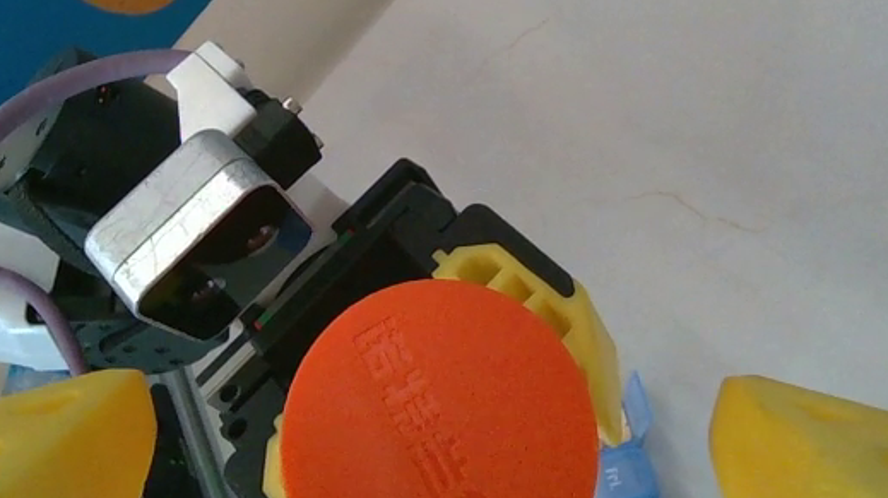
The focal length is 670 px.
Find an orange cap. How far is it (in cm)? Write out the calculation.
Position in the image: (444, 430)
Edge pixels: (281, 426), (594, 426)
Size in the image = 594 − 281 = 313 px
Physical size ≈ 4.9 cm
Depth = focal length × physical size / size in the image = 670 × 4.9 / 313 = 10.5 cm
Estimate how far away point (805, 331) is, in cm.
37.5
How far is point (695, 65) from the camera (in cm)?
49.6
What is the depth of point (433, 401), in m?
0.104
